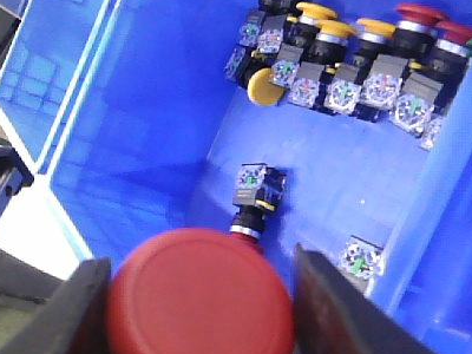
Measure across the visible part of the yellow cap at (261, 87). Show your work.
True span ≈ 3.8 cm
Endpoints: (254, 75), (273, 104)
Apparent span = √((273 - 254)² + (104 - 75)²) = 35 px
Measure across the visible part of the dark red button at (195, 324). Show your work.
True span ≈ 3.2 cm
Endpoints: (107, 324), (292, 324)
Apparent span = 292 - 107 = 185 px
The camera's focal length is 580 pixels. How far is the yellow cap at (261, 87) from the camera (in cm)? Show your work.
Distance = focal length · true span / apparent span = 580 · 3.8 / 35 = 63.0 cm
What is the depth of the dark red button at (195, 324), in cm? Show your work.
Distance = focal length · true span / apparent span = 580 · 3.2 / 185 = 10.0 cm
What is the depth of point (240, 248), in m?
0.110
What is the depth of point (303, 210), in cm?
51.9
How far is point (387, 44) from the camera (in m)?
0.455
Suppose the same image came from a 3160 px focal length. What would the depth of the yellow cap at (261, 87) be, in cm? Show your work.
Distance = focal length · true span / apparent span = 3160 · 3.8 / 35 = 343.1 cm
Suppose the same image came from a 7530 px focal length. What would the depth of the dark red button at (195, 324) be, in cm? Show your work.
Distance = focal length · true span / apparent span = 7530 · 3.2 / 185 = 130.2 cm
